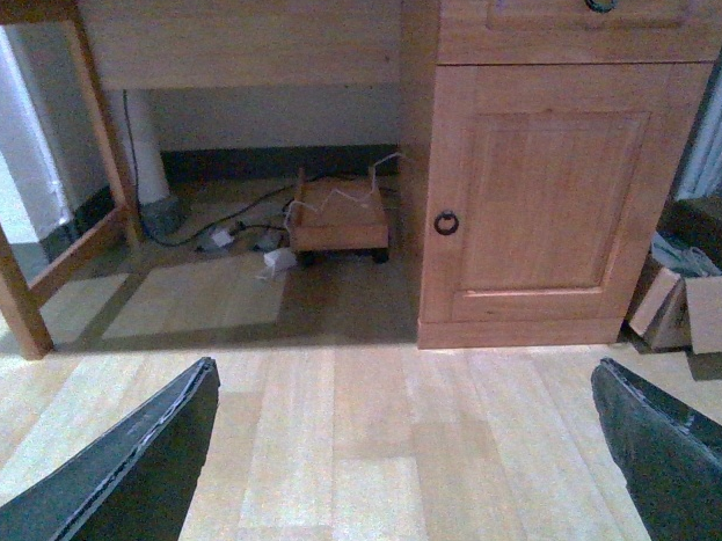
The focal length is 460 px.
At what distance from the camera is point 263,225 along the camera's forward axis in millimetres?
1464

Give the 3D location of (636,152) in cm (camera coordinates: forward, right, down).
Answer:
(75.2, 45.4, -19.5)

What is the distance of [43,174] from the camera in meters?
1.176

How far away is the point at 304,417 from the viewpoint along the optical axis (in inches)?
31.01

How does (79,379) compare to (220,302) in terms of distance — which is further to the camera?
(220,302)

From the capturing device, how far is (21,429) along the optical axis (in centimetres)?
77.0

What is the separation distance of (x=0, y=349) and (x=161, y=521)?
1.138 meters

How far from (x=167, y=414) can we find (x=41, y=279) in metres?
1.148

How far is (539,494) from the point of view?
0.652 metres

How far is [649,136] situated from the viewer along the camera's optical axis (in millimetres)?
737

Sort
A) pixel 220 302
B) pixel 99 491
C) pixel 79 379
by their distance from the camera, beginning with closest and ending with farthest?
pixel 99 491 < pixel 79 379 < pixel 220 302

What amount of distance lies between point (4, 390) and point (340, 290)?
699 millimetres

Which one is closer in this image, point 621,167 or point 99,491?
point 99,491

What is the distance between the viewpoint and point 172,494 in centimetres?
8.1

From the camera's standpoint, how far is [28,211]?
3.737ft

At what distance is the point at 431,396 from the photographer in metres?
0.824

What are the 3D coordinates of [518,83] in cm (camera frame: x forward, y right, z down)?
(69.1, 23.7, -28.1)

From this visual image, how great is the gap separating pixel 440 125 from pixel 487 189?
0.456 ft

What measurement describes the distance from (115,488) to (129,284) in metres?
1.240

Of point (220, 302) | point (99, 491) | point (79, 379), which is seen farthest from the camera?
point (220, 302)

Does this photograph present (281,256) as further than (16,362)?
Yes

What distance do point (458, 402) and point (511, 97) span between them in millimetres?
511

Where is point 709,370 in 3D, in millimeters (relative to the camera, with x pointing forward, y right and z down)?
(868, 667, 191)
